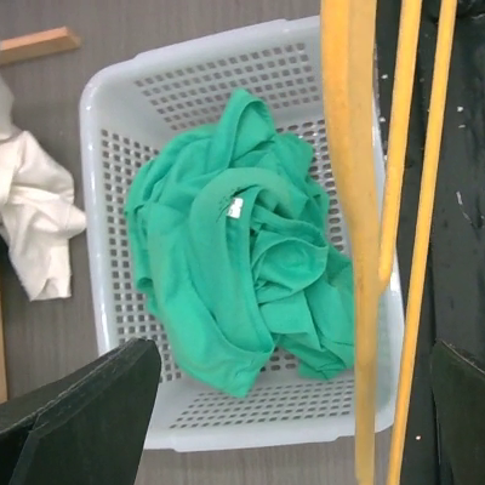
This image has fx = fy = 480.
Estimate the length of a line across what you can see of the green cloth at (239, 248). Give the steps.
True size ≈ 18.8 cm
Opposite edges: (136, 283), (326, 219)
Size in pixels = √((326 - 136)² + (283 - 219)²) = 200 px
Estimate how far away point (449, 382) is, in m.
0.132
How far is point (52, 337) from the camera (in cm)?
55.2
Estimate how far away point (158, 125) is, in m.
0.494
